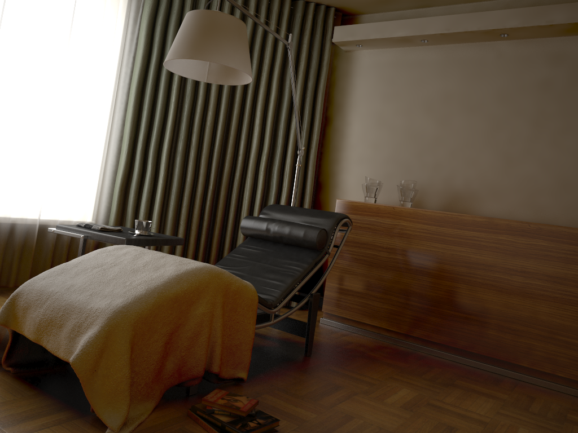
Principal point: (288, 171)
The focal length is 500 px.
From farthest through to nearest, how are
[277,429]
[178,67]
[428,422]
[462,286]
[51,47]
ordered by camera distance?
[51,47]
[462,286]
[178,67]
[428,422]
[277,429]

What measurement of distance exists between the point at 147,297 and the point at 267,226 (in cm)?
126

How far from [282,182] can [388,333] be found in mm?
1396

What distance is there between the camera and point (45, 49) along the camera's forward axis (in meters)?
3.30

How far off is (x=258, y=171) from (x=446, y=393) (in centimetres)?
215

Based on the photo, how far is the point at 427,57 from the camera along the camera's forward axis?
151 inches

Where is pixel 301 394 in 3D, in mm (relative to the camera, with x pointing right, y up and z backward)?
(55, -966, -2160)

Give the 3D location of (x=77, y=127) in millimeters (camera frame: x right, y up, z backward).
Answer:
(-1501, 312, -3530)

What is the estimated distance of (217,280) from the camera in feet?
6.80

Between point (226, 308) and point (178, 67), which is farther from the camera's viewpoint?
point (178, 67)

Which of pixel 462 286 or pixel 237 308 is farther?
pixel 462 286

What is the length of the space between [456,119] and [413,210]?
0.84 metres

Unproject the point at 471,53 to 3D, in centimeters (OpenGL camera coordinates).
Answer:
(134, 86, -365)

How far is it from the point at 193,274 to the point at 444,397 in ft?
4.47

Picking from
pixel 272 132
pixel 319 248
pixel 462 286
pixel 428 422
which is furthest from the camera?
pixel 272 132

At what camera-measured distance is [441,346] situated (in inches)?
122

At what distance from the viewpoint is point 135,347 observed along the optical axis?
1740mm

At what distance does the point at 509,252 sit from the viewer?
9.61 feet

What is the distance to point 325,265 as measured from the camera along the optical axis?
409cm

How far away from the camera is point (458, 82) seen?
3.68 m

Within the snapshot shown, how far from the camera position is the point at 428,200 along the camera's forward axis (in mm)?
3684

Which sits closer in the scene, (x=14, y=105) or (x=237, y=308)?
(x=237, y=308)

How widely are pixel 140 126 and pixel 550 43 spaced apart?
9.72 feet
